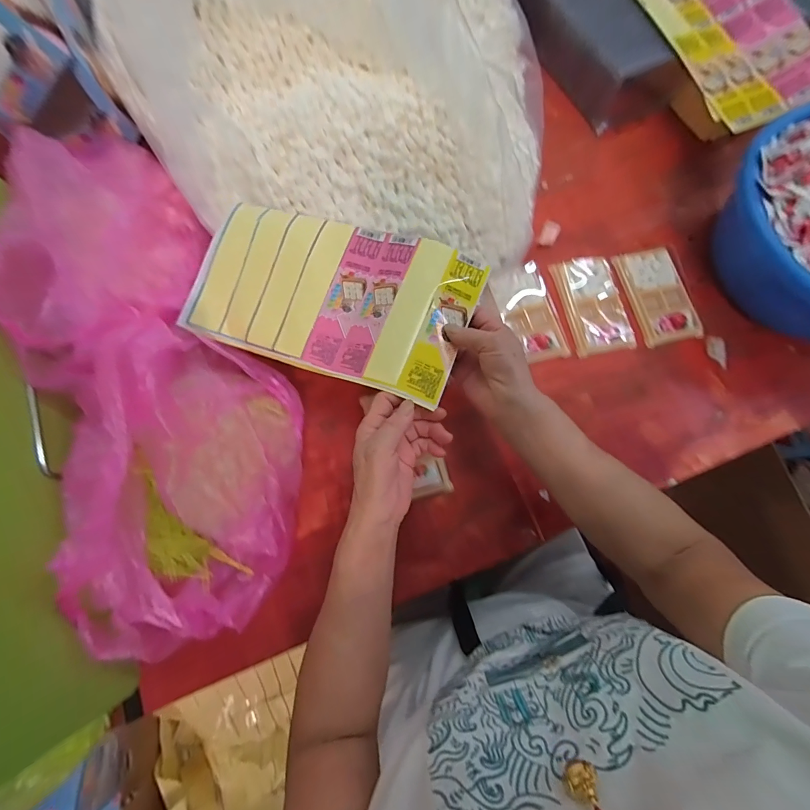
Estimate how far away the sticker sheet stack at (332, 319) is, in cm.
42.1
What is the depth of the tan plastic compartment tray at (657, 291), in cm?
51.4
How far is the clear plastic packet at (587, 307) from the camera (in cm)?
50.8
